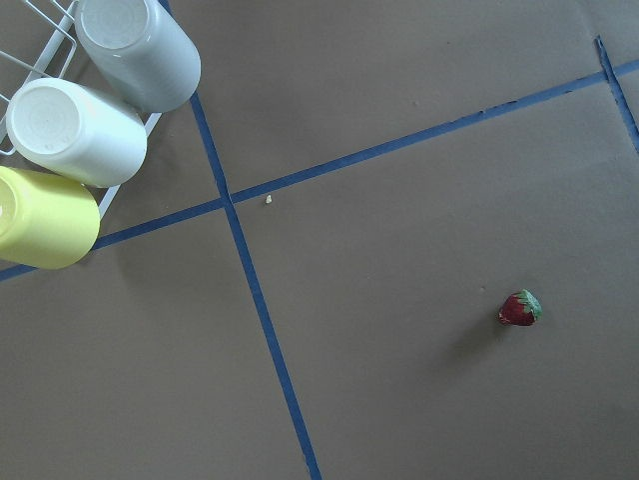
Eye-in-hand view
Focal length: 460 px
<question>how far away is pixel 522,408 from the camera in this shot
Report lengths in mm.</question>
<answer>About 431 mm</answer>
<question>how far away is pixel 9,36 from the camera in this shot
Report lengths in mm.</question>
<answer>About 456 mm</answer>
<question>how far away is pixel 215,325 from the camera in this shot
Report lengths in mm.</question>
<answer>About 438 mm</answer>
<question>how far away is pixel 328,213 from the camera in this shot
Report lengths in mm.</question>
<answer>About 447 mm</answer>
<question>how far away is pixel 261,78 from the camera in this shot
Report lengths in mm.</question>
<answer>About 458 mm</answer>
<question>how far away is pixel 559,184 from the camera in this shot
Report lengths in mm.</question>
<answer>About 448 mm</answer>
